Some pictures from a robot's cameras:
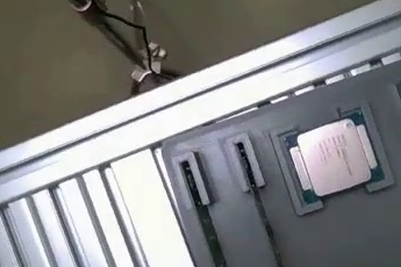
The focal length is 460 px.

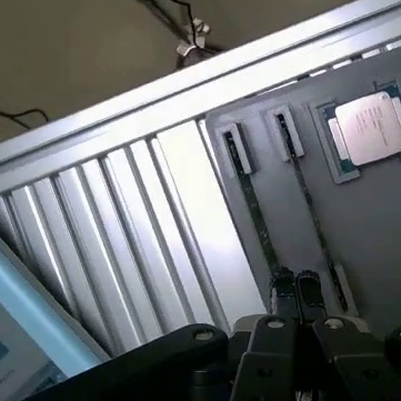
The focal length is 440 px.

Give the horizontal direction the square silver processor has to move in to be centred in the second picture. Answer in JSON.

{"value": "left"}

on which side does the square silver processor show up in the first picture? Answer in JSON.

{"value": "right"}

